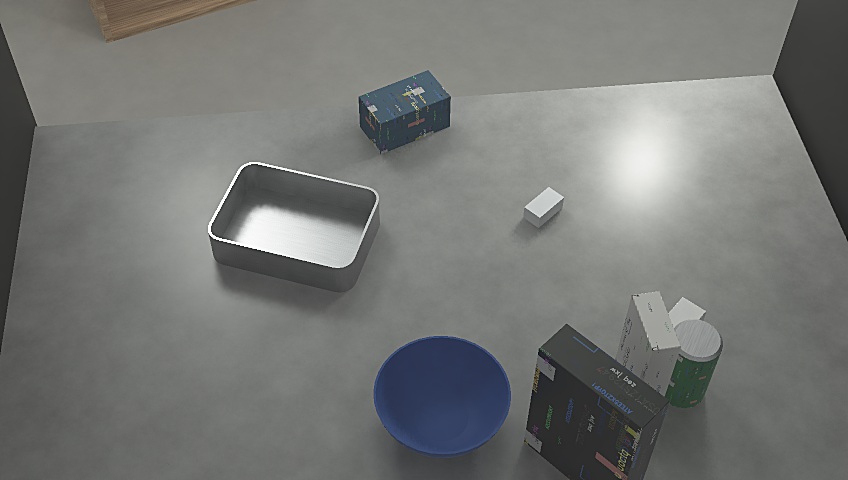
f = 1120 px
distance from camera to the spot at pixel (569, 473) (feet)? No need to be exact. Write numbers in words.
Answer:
Five feet.
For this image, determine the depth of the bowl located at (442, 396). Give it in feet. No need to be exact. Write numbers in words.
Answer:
Five feet.
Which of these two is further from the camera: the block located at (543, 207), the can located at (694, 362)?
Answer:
The block.
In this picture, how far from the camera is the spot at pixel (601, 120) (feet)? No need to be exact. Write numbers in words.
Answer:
Six feet.
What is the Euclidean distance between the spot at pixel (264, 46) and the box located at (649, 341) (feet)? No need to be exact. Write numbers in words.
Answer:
Six feet.
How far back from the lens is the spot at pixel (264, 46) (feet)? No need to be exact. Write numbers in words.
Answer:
Ten feet.
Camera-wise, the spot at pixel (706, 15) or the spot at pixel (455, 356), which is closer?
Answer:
The spot at pixel (455, 356).
